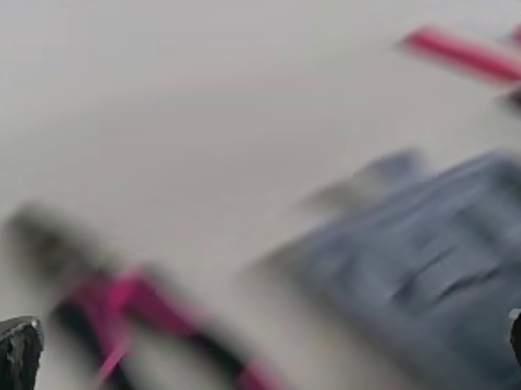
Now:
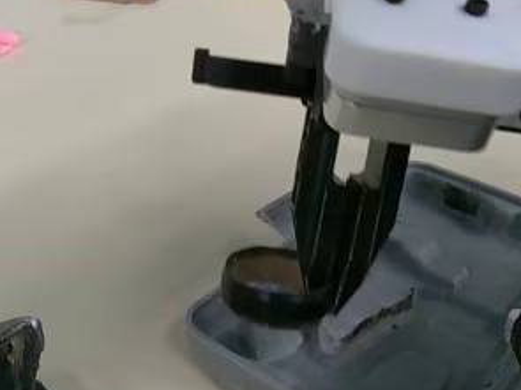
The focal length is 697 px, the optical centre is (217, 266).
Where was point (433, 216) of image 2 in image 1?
[515, 206]
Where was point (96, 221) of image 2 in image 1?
[197, 146]
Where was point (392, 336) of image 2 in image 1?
[480, 301]
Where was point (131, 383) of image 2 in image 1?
[238, 295]
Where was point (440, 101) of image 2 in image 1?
moved
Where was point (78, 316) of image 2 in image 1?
[185, 227]
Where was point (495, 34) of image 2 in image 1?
moved
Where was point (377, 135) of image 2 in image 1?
moved
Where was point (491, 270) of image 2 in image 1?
out of view
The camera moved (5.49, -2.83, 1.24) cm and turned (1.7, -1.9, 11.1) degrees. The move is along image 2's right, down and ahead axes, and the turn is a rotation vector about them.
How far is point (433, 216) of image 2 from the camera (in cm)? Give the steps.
Same point in image 1: (515, 206)
Lens distortion: small
Corrected for the turn = (515, 206) rotated by (-1.7, 1.9, -11.1) degrees = (526, 167)
Disparity in x = 526 - 433 = 93 px
Pixels from centre = 526 - 217 = 309 px
Depth = (focal length · move right - pixels from centre · move ahead) / disparity = (697 · 5.49 - 309 · 1.24) / 93 = (3826.53 - 383.16) / 93 = 3443.37 / 93 = 37.0 cm
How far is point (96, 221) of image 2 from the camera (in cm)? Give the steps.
Same point in image 1: (197, 146)
Lens distortion: small
Corrected for the turn = (197, 146) rotated by (-1.7, 1.9, -11.1) degrees = (199, 171)
Disparity in x = 199 - 96 = 103 px
Pixels from centre = 199 - 217 = -18 px
Depth = (focal length · move right - pixels from centre · move ahead) / disparity = (697 · 5.49 - (-18) · 1.24) / 103 = (3826.53 - (-22.32)) / 103 = 3848.85 / 103 = 37.4 cm
